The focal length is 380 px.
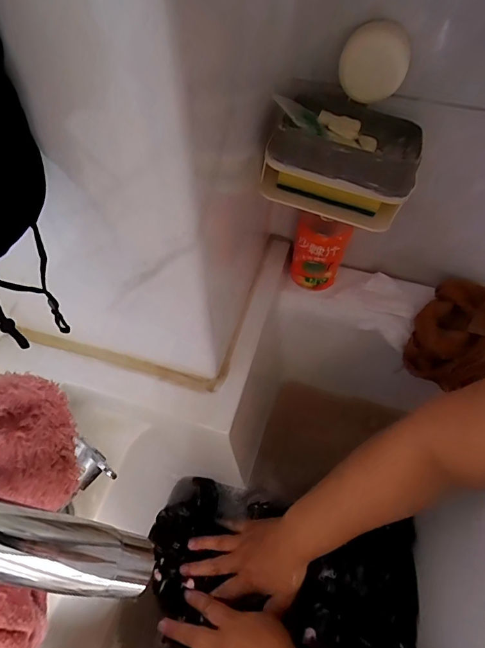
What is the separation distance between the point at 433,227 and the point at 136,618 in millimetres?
555

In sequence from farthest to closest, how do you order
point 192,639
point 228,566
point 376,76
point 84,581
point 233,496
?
1. point 233,496
2. point 228,566
3. point 192,639
4. point 376,76
5. point 84,581

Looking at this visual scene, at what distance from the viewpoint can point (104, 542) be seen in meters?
0.141

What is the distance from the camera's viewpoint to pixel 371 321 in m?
0.484

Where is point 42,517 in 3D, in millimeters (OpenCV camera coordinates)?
(-68, 65, 130)

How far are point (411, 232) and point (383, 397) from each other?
254mm

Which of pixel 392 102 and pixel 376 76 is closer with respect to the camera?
pixel 376 76

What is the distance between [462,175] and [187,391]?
351 mm

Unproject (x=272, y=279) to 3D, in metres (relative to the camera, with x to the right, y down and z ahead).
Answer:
(0.039, -0.059, 0.504)

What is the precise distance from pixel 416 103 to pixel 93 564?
1.292 ft

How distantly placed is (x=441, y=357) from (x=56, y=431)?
0.427 m

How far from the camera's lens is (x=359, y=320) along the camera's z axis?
48.8cm

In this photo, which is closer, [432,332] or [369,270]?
[432,332]

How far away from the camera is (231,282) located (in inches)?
18.97

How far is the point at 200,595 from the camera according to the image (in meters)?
0.455

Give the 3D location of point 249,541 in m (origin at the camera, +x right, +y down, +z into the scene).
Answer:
(0.009, 0.269, 0.476)

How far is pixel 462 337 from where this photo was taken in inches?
17.23

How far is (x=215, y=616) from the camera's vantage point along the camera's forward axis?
1.422 feet

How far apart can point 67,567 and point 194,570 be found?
41.4cm

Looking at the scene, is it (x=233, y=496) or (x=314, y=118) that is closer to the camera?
(x=314, y=118)

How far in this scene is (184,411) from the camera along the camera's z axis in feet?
1.294

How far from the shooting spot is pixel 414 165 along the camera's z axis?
29.7cm

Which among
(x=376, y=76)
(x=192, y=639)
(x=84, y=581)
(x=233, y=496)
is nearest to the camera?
(x=84, y=581)
